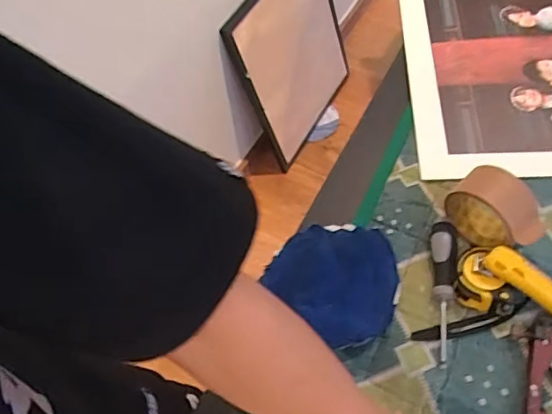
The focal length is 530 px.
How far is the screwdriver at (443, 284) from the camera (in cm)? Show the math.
Edges: (443, 220), (443, 365)
Physical span across the view ≈ 15.8 cm
Span in pixels = 365 - 220 = 145 px
Distance from the camera = focal length · physical span / span in pixels = 530 · 15.8 / 145 = 57.8 cm
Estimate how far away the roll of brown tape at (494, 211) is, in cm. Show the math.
Edges: (443, 206), (539, 206)
Physical span across the view ≈ 10.9 cm
Span in pixels = 539 - 443 = 96 px
Distance from the camera = focal length · physical span / span in pixels = 530 · 10.9 / 96 = 60.2 cm
